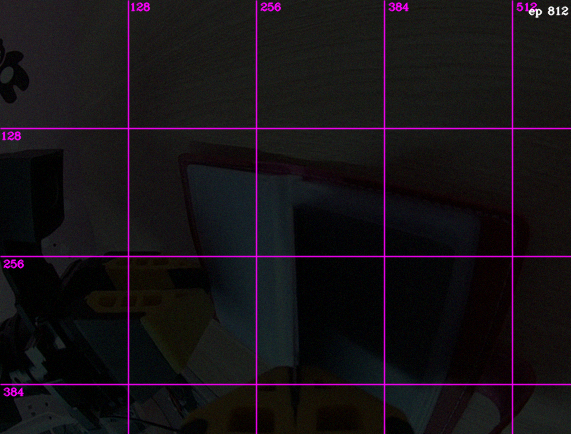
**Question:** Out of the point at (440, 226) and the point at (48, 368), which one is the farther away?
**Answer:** the point at (48, 368)

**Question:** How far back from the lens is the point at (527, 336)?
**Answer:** 6.7 centimeters

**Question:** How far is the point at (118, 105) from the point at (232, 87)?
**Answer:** 18.2 centimeters

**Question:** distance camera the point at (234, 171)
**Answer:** 13.2 centimeters

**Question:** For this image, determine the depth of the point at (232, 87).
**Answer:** 13.0 centimeters

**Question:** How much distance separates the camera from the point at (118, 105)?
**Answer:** 25.1 centimeters

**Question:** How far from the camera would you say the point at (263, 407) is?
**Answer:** 6.7 centimeters

